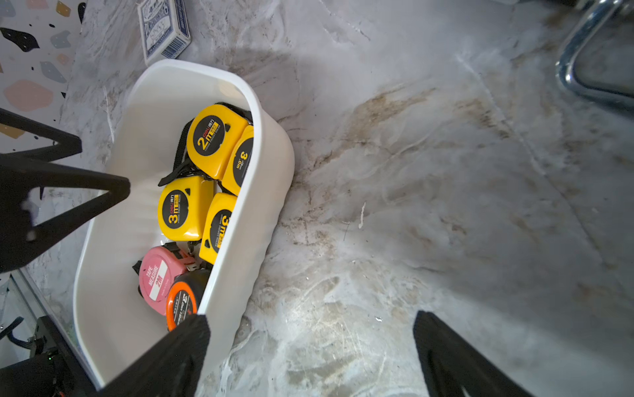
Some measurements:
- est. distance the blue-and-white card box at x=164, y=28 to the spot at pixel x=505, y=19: 33.8 centimetres
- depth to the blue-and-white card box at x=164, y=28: 26.9 centimetres
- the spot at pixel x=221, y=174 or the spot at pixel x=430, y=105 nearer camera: the spot at pixel x=430, y=105
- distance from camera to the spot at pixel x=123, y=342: 20.5 centimetres
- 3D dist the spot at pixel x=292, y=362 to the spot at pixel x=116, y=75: 45.8 centimetres
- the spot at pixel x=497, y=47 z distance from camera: 13.8 centimetres
